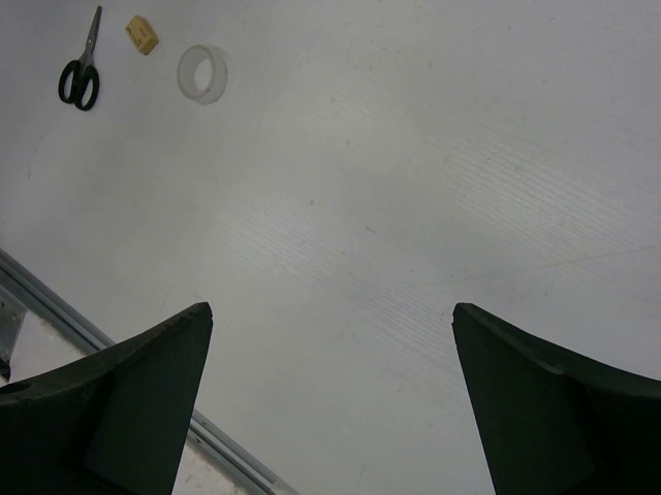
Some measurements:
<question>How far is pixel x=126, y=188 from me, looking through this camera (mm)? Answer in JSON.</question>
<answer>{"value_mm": 462}</answer>
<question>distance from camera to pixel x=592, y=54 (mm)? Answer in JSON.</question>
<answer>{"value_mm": 298}</answer>
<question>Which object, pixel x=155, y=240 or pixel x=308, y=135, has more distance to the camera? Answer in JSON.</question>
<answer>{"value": "pixel x=155, y=240"}</answer>
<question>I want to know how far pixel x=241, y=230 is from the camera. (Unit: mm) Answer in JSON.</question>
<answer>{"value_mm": 412}</answer>
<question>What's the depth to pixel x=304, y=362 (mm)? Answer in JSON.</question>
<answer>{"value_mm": 398}</answer>
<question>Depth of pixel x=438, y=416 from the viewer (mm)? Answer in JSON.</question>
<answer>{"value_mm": 355}</answer>
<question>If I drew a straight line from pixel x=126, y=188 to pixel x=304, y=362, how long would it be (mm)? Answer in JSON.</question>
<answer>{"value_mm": 284}</answer>
